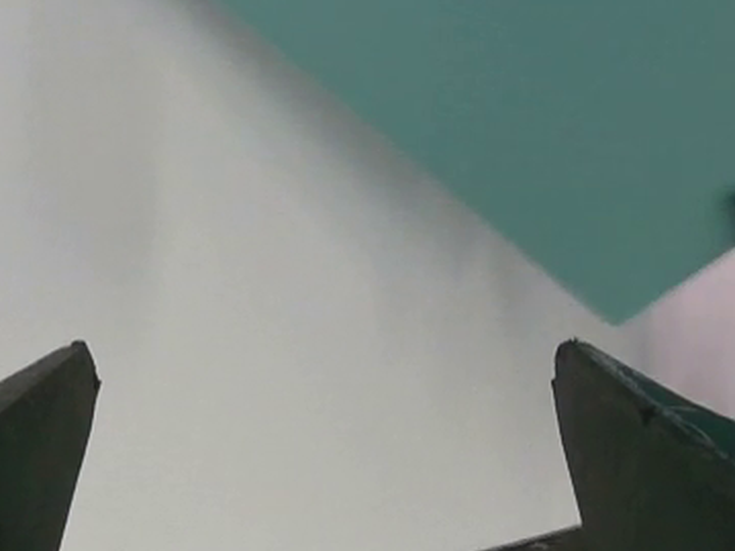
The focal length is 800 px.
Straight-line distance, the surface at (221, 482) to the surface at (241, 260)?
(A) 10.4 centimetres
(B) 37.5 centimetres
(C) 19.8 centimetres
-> (A) 10.4 centimetres
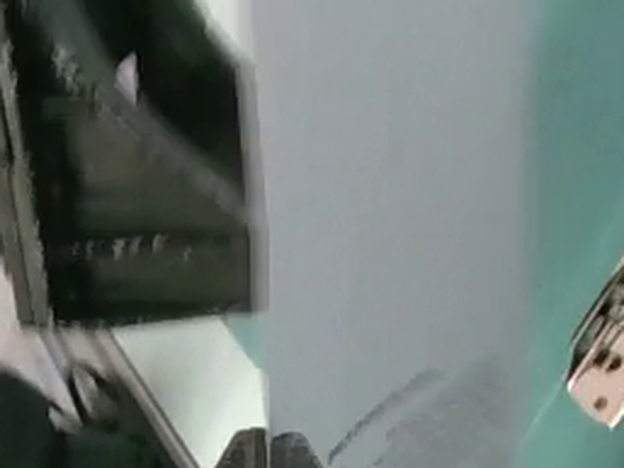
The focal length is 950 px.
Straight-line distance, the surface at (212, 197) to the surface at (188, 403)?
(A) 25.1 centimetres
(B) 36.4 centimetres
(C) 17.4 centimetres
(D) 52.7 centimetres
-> (B) 36.4 centimetres
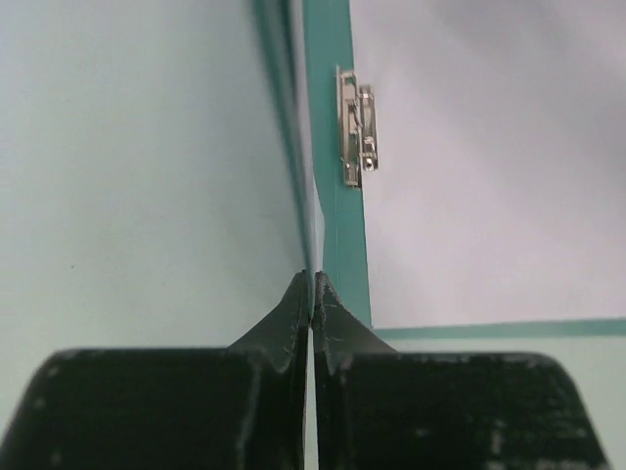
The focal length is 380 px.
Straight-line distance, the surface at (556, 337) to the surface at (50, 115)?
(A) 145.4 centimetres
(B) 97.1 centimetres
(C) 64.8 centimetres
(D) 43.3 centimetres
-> (D) 43.3 centimetres
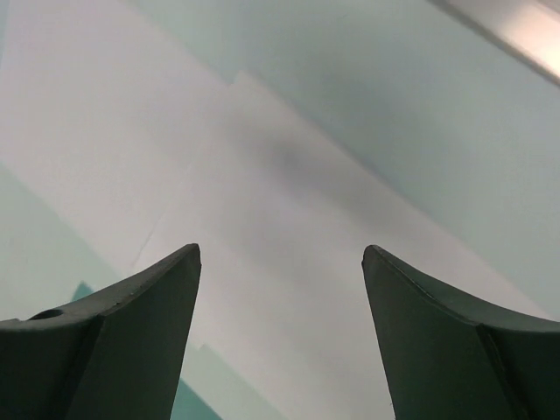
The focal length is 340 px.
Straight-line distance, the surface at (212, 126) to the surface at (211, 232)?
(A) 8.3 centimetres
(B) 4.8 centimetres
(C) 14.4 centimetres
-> (A) 8.3 centimetres
